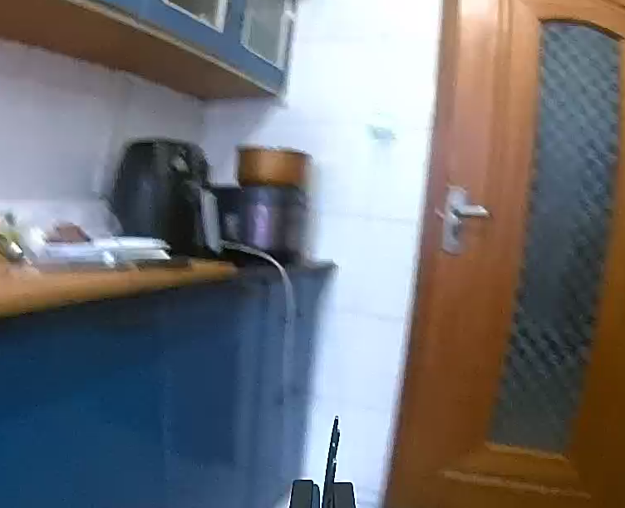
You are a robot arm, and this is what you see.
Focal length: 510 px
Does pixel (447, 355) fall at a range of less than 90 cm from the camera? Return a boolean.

False

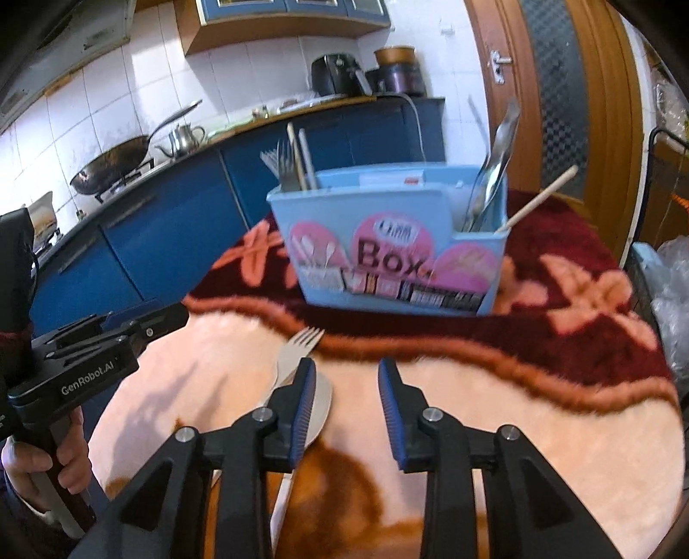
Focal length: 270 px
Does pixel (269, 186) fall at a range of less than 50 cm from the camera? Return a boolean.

False

